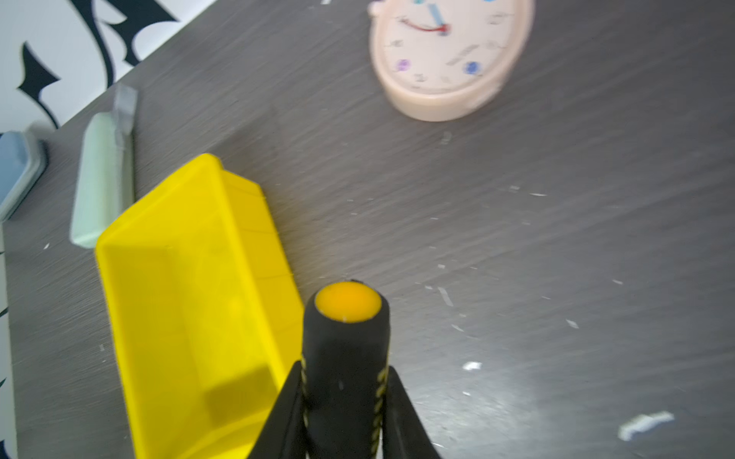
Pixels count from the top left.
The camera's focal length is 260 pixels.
Looking at the spot at pixel (442, 355) and the spot at pixel (298, 445), the one further back is the spot at pixel (442, 355).
Looking at the spot at pixel (629, 410) and the spot at pixel (234, 126), the one further back is the spot at pixel (234, 126).
The range from the camera to the spot at pixel (476, 108) is 8.8 inches.
In this image, the depth of the spot at pixel (373, 235) is roughly 10.0 inches.
